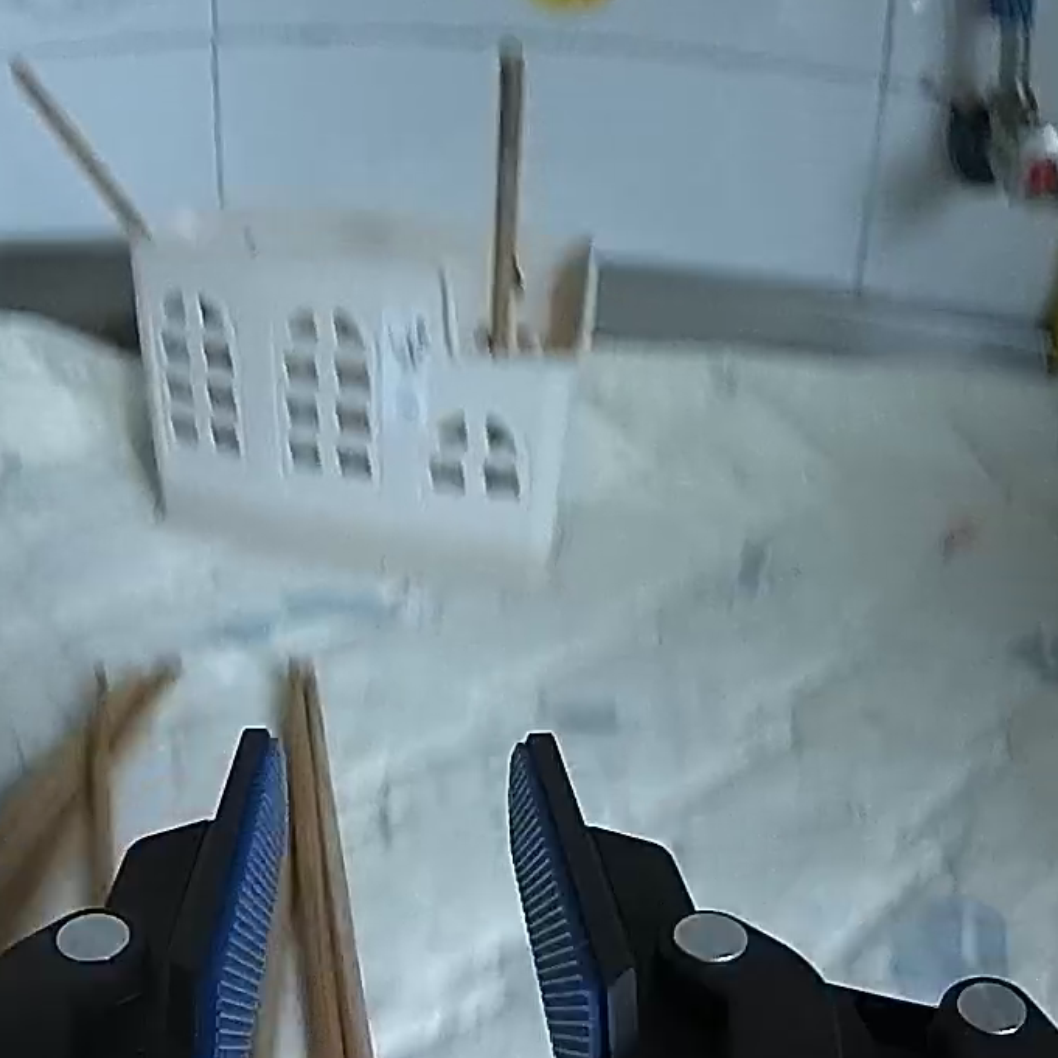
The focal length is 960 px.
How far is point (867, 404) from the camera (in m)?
0.420
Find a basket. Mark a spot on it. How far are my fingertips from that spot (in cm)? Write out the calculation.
Where the fingertips would meet: pixel (396, 785), depth ≈ 12.9 cm
Basket: pixel (333, 407), depth ≈ 38.7 cm
Forward = object depth − fingertip depth = 38.7 − 12.9 = 25.8 cm
Right of the fingertips ≈ -2.3 cm
Down from the fingertips ≈ -8.3 cm
Distance = √(forward² + right² + down²) = √(25.8² + (-2.3)² + (-8.3)²) = 27.2 cm
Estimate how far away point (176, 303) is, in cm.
38.9
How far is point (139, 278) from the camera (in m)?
0.390
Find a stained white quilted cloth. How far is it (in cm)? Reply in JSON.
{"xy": [825, 645], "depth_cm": 37.1}
